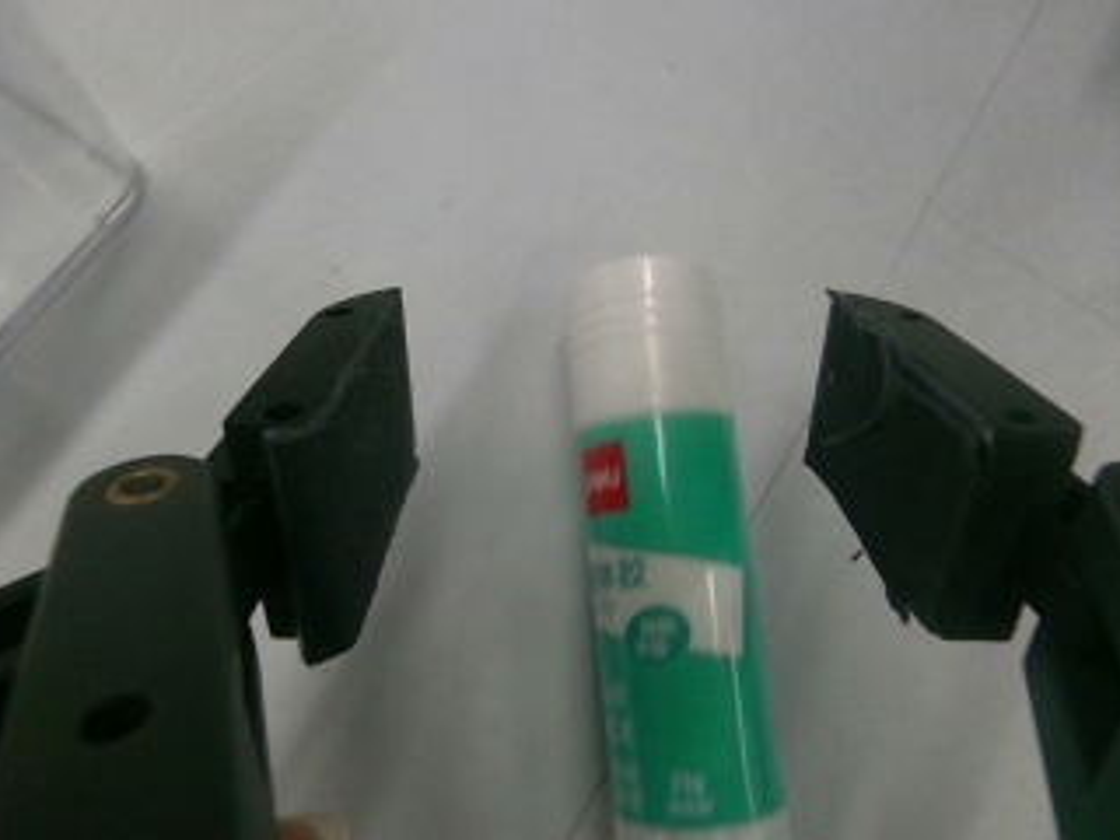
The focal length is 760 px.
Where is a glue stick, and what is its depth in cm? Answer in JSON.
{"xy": [691, 740], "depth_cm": 10.1}
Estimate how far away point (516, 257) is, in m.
0.141
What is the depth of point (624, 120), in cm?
15.1
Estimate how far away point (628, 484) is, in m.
0.110
